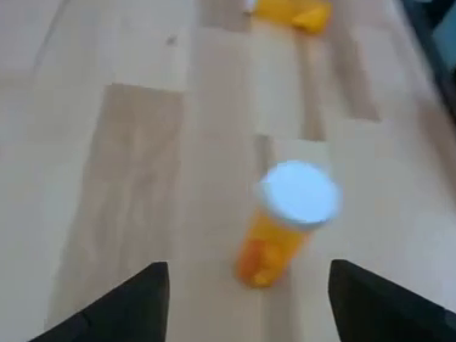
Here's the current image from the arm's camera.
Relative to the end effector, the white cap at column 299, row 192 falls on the right.
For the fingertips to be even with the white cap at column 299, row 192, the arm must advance 3.2 cm.
